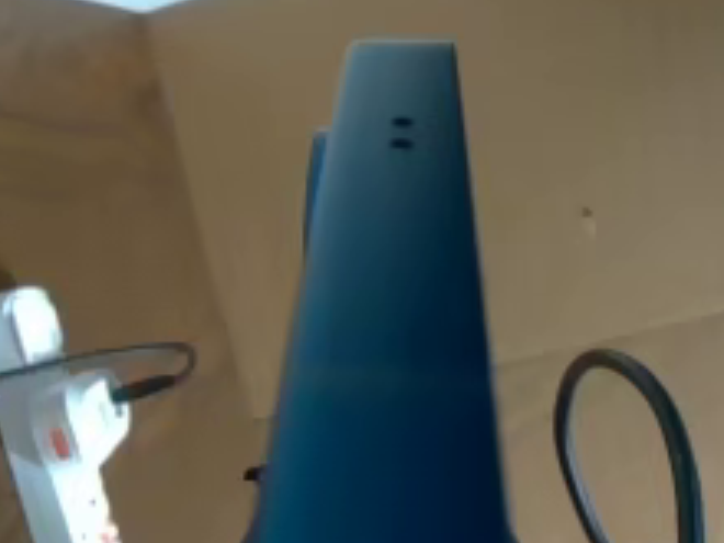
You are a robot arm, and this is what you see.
Question: Now determine: pixel x=21, y=370 or pixel x=31, y=110, which is farther from the camera?
Answer: Pixel x=31, y=110

Question: How far from the camera would you say pixel x=603, y=498 is?
Answer: ~98.5 cm

Question: Camera-to-pixel x=57, y=278 range?
Answer: ~73.0 cm

Question: What is the distance between pixel x=21, y=370 and pixel x=31, y=110, measured point to point?
Answer: ~21.8 cm

Question: Which is the more distant of pixel x=633, y=245 and pixel x=436, y=459?
Answer: Pixel x=633, y=245

Question: pixel x=666, y=238 further than 59 cm from cam
Answer yes or no.
Answer: Yes

Question: Pixel x=666, y=238 to pixel x=603, y=498, how far?
Answer: ~24.4 cm

Question: Distance between pixel x=57, y=278 and pixel x=436, y=459 please
Answer: ~68.4 cm

